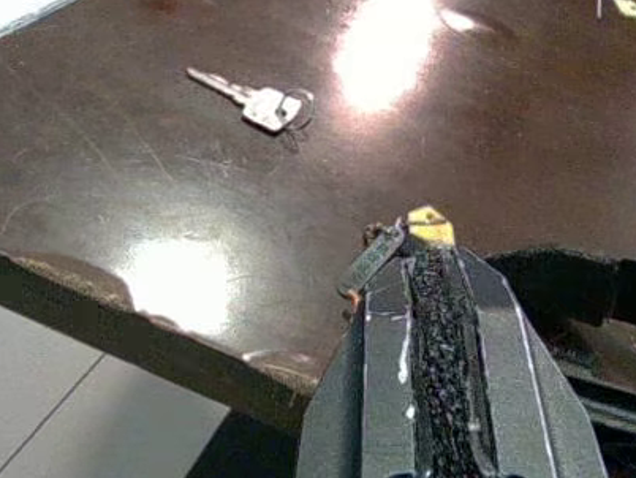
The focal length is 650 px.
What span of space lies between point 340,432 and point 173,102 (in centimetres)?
22.8

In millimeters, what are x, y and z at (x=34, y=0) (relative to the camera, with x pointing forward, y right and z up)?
(292, -128, 108)

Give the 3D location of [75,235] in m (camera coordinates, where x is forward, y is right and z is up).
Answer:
(0.224, -0.082, 0.001)

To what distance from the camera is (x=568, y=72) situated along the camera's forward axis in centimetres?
38.3

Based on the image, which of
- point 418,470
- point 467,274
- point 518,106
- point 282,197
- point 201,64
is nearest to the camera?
point 418,470

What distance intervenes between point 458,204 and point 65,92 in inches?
6.75

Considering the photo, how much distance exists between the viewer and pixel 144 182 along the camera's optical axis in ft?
0.803

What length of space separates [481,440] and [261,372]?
5.90 inches

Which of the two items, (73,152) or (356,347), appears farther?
(73,152)

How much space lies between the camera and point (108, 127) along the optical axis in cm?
25.7

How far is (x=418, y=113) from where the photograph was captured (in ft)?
1.037

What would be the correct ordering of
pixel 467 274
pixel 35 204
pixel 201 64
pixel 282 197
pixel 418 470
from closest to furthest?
pixel 418 470 < pixel 467 274 < pixel 35 204 < pixel 282 197 < pixel 201 64

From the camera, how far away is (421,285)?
0.092 meters

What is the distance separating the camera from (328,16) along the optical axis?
0.349 metres

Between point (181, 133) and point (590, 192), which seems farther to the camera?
point (590, 192)

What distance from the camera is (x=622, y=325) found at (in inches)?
10.37

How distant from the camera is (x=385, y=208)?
0.885ft

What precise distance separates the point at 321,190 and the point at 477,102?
0.122 metres

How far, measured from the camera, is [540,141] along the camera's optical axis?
0.330 metres

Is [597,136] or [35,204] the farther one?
[597,136]

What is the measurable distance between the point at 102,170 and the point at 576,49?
1.026 ft

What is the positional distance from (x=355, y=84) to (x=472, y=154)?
0.222ft

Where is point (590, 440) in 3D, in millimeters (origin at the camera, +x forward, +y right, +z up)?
(69, 30, -22)
